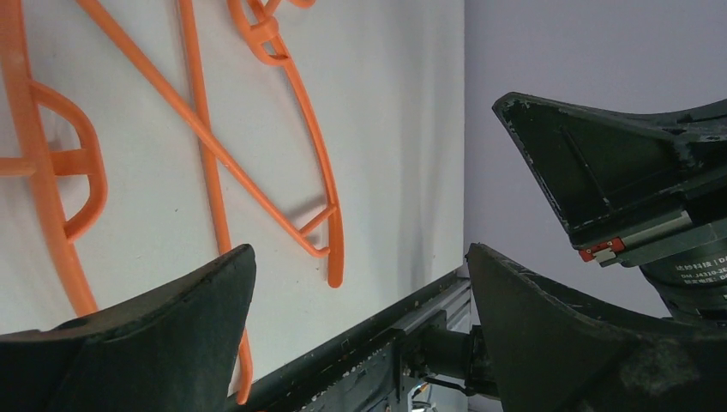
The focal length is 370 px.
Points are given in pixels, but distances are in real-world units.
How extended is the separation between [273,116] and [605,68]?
0.699m

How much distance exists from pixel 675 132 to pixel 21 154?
10.82 inches

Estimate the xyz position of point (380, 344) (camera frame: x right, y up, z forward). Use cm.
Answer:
(1.7, -15.8, 42.3)

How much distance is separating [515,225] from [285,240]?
61.2 cm

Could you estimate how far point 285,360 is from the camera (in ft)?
0.935

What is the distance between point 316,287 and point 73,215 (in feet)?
0.638

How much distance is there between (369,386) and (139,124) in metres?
0.342

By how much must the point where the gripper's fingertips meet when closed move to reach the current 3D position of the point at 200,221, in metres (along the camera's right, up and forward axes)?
(-0.096, 0.009, 0.068)

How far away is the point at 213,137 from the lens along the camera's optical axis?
0.215 meters

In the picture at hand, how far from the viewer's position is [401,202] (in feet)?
1.576

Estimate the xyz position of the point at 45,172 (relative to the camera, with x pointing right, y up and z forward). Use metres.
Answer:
(-0.122, 0.013, 0.138)

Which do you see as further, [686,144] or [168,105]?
[168,105]

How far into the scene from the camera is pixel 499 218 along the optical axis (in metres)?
0.783

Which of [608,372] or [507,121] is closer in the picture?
[608,372]

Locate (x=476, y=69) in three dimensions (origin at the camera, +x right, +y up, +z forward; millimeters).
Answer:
(244, 302, 806)

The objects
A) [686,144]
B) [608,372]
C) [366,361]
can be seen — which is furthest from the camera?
[366,361]

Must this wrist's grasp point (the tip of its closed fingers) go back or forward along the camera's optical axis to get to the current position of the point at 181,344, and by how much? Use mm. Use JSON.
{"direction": "back", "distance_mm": 62}

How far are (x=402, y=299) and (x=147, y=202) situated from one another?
37.3 cm

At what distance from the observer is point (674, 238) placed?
174 mm

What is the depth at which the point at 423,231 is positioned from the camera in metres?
0.551

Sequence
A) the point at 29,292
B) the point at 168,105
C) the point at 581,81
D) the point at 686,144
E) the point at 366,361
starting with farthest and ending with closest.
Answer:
the point at 581,81
the point at 366,361
the point at 168,105
the point at 686,144
the point at 29,292

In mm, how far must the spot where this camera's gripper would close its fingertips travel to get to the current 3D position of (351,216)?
222

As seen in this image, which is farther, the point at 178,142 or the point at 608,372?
the point at 178,142

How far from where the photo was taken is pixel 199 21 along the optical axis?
0.709ft

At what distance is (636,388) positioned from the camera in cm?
6.0

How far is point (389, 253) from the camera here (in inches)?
17.75

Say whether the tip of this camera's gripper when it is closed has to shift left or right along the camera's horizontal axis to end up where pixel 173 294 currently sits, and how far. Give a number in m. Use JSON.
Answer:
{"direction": "left", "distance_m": 0.047}
